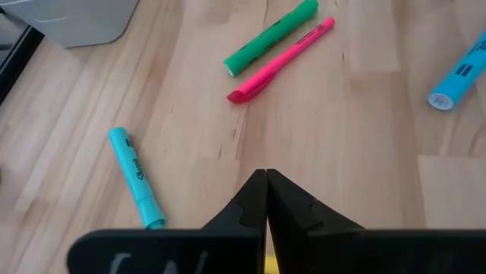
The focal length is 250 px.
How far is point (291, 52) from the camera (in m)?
0.247
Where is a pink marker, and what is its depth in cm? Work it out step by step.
Pixel: (255, 84)
Edges: (233, 102), (334, 20)
Apparent size = √((334 − 233)² + (102 − 20)²) = 130 px
Real size ≈ 13.5 cm
Depth = focal length × real size ÷ apparent size = 250 × 13.5 ÷ 130 = 26.0 cm
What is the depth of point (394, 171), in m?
0.183
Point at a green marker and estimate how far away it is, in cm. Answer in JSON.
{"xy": [254, 49], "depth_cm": 25.3}
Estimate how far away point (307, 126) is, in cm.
21.7
